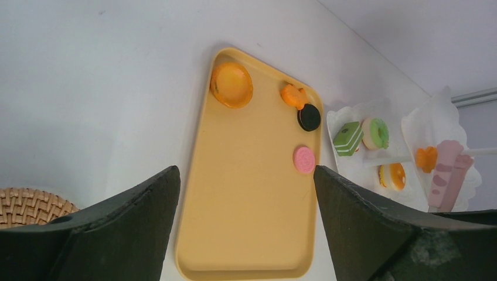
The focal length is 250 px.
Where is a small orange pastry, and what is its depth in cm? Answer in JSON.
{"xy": [294, 96], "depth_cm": 41.2}
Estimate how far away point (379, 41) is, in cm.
59.3
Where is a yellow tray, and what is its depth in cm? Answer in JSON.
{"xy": [245, 240], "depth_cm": 34.2}
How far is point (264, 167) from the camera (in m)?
0.38
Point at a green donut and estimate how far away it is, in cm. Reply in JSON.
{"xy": [378, 128], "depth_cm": 51.9}
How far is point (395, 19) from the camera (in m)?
0.52
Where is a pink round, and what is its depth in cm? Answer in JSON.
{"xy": [304, 159], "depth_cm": 41.7}
